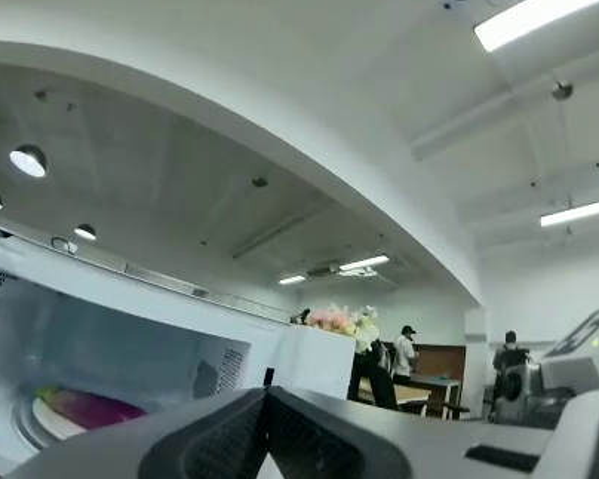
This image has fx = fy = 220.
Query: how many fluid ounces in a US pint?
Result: 16 fluid ounces
Query: What's the depth to the eggplant at (97, 410) (inches)? Use a full sentence.
Result: The distance from the camera to the eggplant at (97, 410) comes out to 5.7in.
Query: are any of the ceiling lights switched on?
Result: Yes, several ceiling lights are on.
Query: Which has more distance from the camera: the point at (257, 128) or the point at (335, 281)? Use a full sentence.
Result: As for the point at (335, 281) and the point at (257, 128), the farther away is the point at (335, 281).
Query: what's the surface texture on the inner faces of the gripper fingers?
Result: Fine textured grid
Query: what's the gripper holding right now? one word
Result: Nothing
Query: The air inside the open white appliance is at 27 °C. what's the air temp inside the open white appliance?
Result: 27 °C
